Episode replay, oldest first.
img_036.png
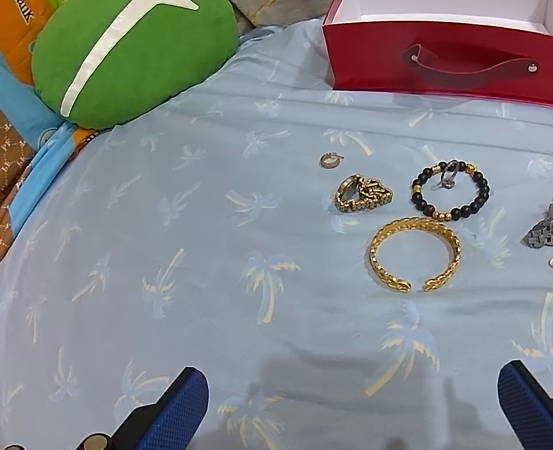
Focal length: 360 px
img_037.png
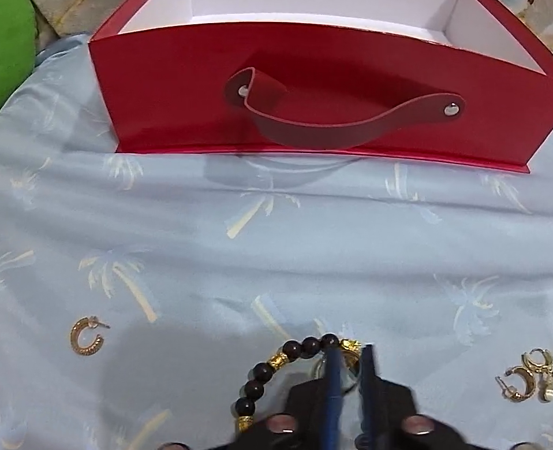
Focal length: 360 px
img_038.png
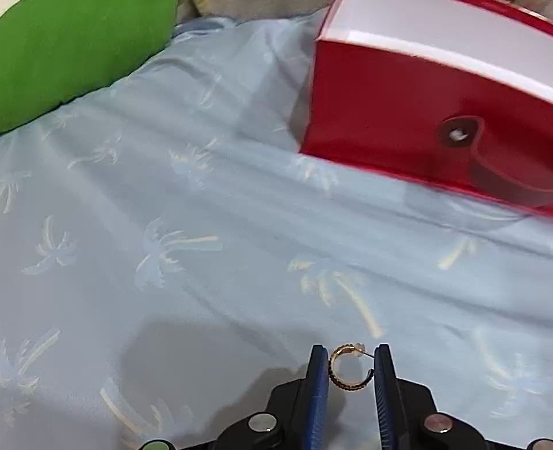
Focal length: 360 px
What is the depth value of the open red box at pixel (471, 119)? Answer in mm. 179
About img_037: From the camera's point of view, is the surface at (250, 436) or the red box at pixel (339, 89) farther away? red box at pixel (339, 89)
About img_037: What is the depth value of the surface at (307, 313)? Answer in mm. 151
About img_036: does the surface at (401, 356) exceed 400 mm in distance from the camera no
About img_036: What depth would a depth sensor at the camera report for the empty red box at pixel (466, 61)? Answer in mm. 307
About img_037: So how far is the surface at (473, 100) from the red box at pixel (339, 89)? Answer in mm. 89
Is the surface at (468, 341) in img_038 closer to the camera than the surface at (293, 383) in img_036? yes
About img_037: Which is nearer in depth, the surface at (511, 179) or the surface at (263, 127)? surface at (263, 127)
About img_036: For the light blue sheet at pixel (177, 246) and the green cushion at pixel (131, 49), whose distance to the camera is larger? green cushion
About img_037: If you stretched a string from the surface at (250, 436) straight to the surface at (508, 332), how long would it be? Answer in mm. 139
